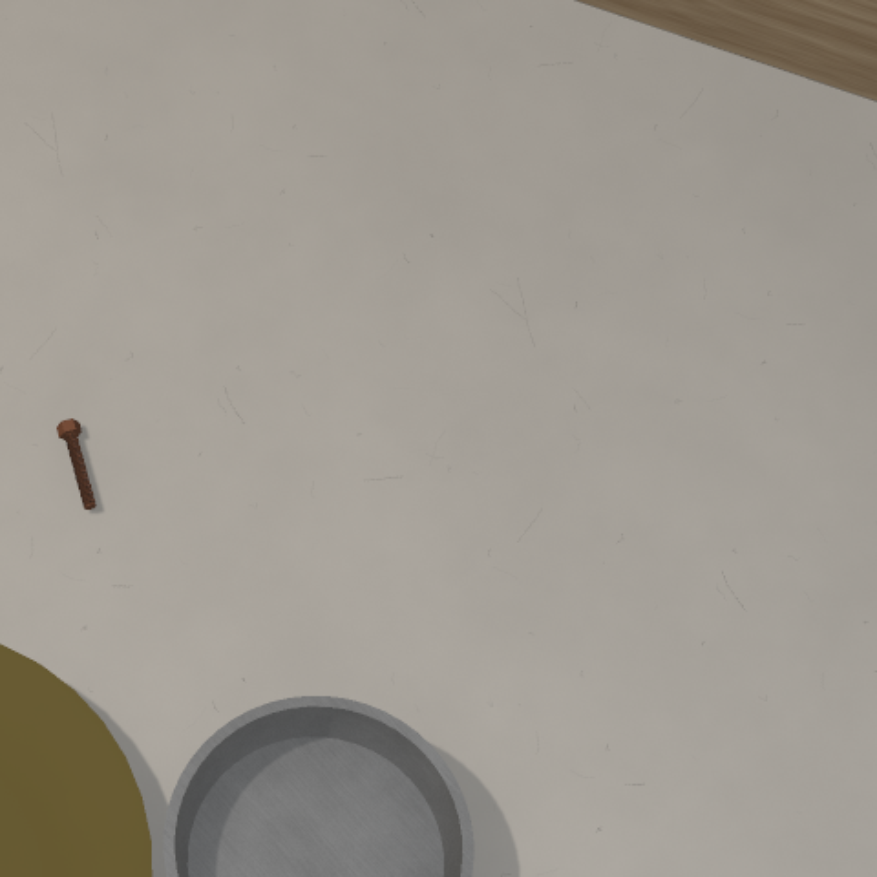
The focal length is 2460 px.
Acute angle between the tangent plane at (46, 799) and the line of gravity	66 degrees
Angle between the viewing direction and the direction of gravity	25 degrees
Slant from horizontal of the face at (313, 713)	79 degrees
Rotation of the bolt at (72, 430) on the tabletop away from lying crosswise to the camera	73 degrees
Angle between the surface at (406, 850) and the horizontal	0 degrees
